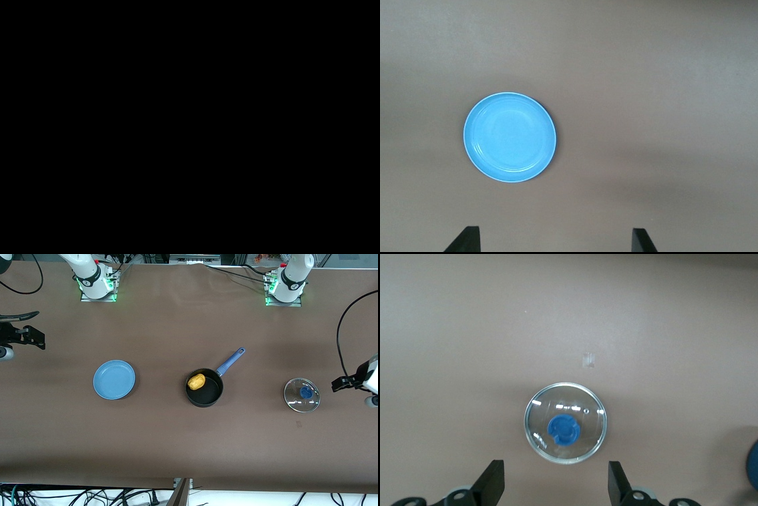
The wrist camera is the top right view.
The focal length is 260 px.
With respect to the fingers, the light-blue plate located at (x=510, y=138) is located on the left.
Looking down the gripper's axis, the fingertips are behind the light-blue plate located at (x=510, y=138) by 0.41 meters.
